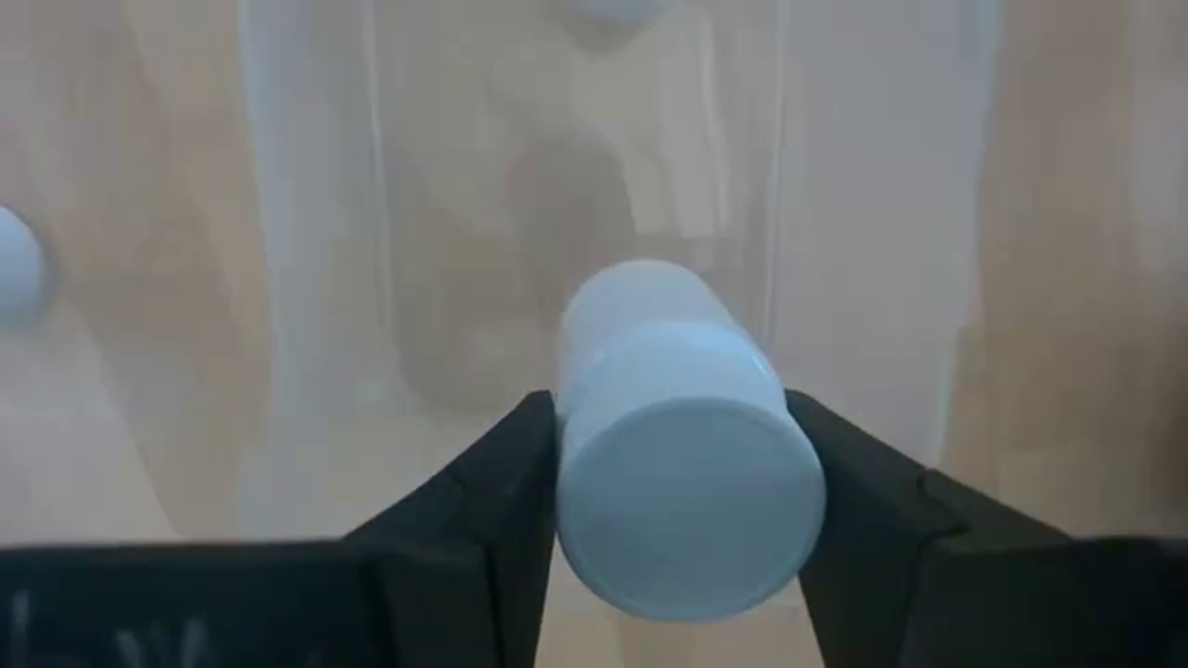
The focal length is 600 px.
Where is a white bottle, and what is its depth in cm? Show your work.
Position in the image: (691, 481)
Edges: (561, 439), (806, 439)
Span in the image = 806 − 561 = 245 px
True span ≈ 3.2 cm
Distance from the camera = focal length × true span / span in the image = 600 × 3.2 / 245 = 7.8 cm
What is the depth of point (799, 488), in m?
0.077
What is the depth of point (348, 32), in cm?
17.1
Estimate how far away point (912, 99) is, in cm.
17.8
